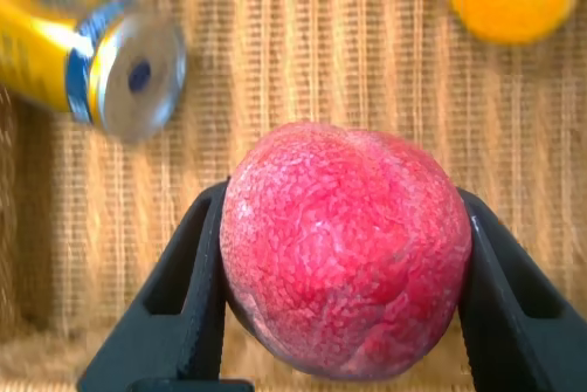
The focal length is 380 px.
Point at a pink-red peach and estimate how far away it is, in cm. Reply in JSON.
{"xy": [346, 235], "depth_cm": 8.4}
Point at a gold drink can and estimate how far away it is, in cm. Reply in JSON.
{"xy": [85, 54], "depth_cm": 15.6}
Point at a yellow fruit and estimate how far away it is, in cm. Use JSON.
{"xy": [504, 21], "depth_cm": 18.0}
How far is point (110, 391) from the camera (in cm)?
6.9
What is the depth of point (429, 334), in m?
0.095
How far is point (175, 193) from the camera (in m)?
0.216
